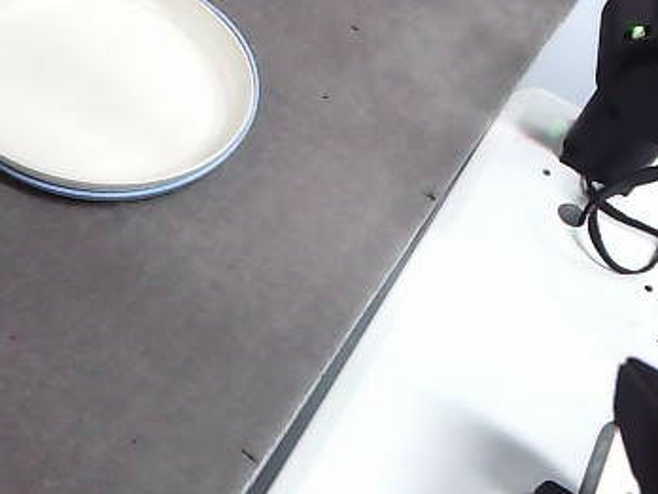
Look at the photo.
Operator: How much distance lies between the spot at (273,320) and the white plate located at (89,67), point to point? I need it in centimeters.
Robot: Around 21.4 cm.
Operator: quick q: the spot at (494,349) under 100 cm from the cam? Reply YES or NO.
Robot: YES
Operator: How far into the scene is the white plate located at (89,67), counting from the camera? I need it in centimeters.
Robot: The camera is 56.3 cm from the white plate located at (89,67).
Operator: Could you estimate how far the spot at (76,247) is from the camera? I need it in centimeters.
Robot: It's about 49.9 cm away.
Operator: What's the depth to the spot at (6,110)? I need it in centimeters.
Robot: Approximately 53.1 cm.
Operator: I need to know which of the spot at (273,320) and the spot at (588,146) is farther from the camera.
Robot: The spot at (588,146) is farther.
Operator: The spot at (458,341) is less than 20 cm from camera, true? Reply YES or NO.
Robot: NO
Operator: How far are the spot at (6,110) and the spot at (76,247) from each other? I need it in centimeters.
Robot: Best guess: 10.7 cm.
